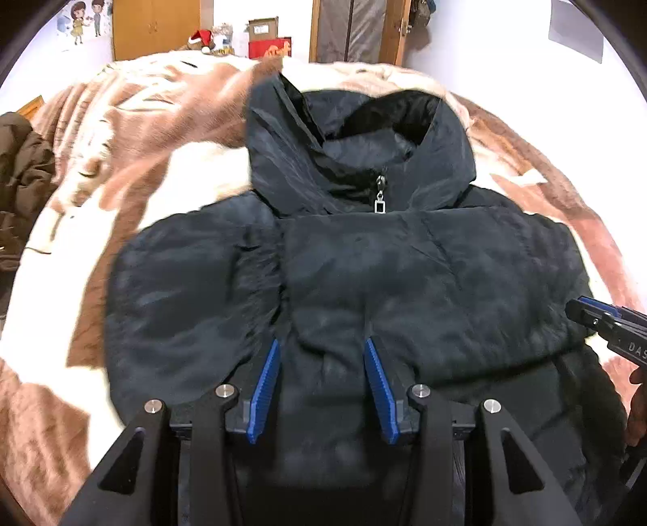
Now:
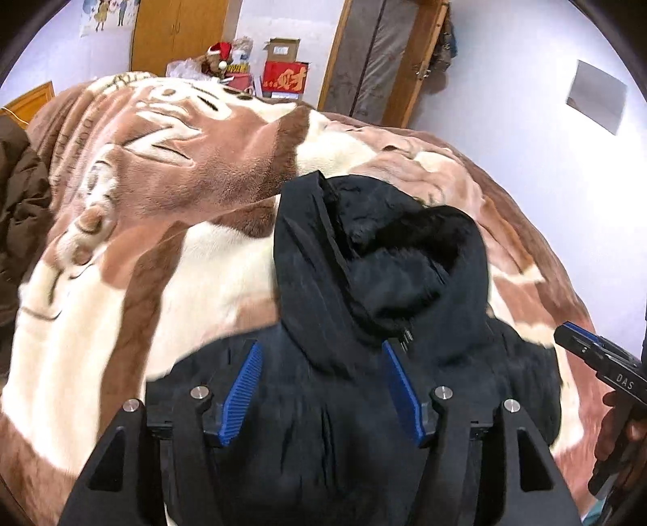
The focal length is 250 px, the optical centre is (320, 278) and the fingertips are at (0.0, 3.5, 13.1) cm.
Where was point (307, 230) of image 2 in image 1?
[272, 113]
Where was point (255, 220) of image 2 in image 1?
[234, 134]
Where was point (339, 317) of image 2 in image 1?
[307, 174]
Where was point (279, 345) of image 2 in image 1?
[249, 204]
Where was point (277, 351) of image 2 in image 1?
[245, 205]
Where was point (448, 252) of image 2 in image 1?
[419, 131]
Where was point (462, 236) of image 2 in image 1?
[431, 111]
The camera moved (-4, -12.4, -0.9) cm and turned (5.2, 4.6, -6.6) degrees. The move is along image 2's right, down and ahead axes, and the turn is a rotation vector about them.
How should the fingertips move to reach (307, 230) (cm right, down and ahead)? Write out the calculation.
In image 1: (272, 113)
Lens distortion: too large to triangulate
Depth ≈ 26.2 cm
Right of the camera = (x − centre x) × depth / focal length = (307 − 320) × 26.2 / 250 = -1.4 cm
Down from the camera = (y − centre y) × depth / focal length = (230 − 278) × 26.2 / 250 = -5.0 cm
Offset = (right, down, depth) − fingertips = (-1.4, -5.0, 26.2) − (0.0, 3.5, 13.1) = (-1.4, -8.5, 13.1) cm
Would closing now pinch that exact spot? no
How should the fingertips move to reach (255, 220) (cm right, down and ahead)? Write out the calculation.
In image 1: (234, 134)
Lens distortion: too large to triangulate
Depth ≈ 34.0 cm
Right of the camera ≈ -9.2 cm
Down from the camera ≈ -8.2 cm
Offset = (right, down, depth) − fingertips = (-9.2, -8.2, 34.0) − (0.0, 3.5, 13.1) = (-9.2, -11.7, 20.9) cm
Would closing now pinch that exact spot? no
